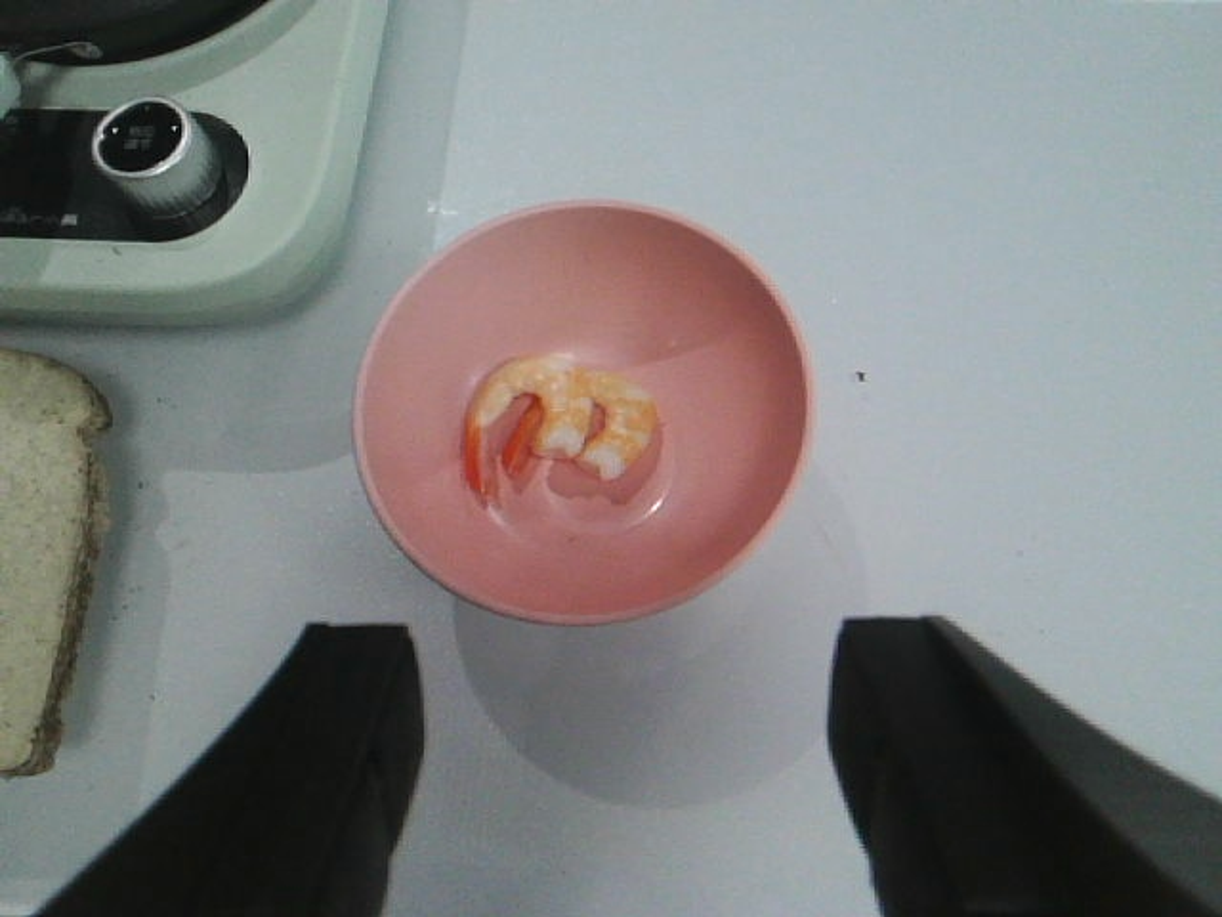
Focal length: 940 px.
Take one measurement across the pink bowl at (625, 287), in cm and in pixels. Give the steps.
True span ≈ 13.3 cm
Opposite edges: (356, 413), (812, 413)
Apparent span = 812 - 356 = 456 px
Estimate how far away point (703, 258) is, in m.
0.30
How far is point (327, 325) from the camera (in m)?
0.36
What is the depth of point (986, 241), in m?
0.35
